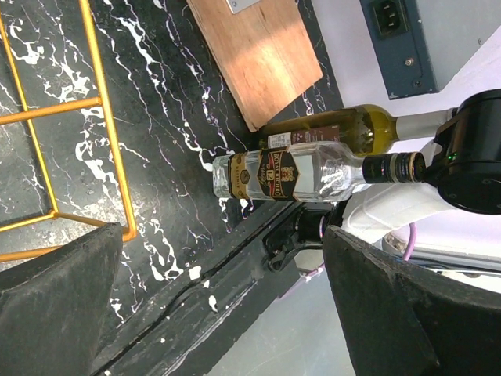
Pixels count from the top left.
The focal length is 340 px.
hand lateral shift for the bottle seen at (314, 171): Right by 0.098m
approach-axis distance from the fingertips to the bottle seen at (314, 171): 0.170m
